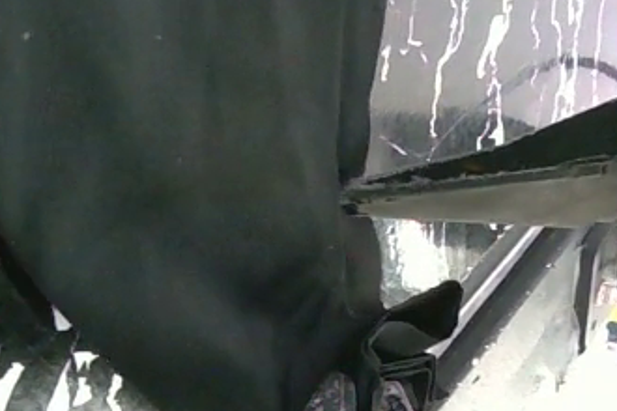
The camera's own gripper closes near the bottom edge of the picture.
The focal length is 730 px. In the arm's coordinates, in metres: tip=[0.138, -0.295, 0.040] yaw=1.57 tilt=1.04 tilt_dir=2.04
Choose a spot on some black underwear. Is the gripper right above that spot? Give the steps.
Black underwear: at (133, 126)
Where the gripper would land: (369, 394)
Offset right in the picture ≈ -0.025 m
Offset up in the picture ≈ 0.055 m
Picture right, in the arm's axes = (cos(yaw), sin(yaw)) = (cos(1.57), sin(1.57)) = (0.001, 1.000)
Picture up, in the arm's axes = (-sin(yaw), cos(yaw)) = (-1.000, 0.001)
Move = offset right · picture right + offset up · picture up = -0.025 · (0.001, 1.000) + 0.055 · (-1.000, 0.001) = (-0.055, -0.025) m
New position = tip + move = (0.138, -0.295) + (-0.055, -0.025) = (0.083, -0.320) m
Distance to move = √((-0.055)² + (-0.025)²) = 0.060 m
Lined up (within 0.02 m)? 0.060 ≥ 0.02, so no
